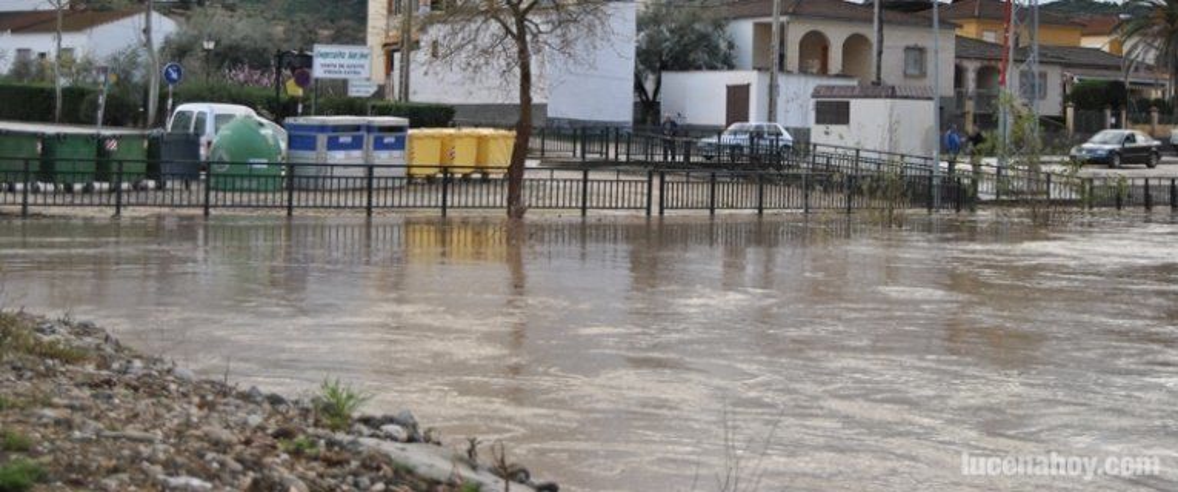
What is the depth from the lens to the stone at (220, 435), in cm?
813.3
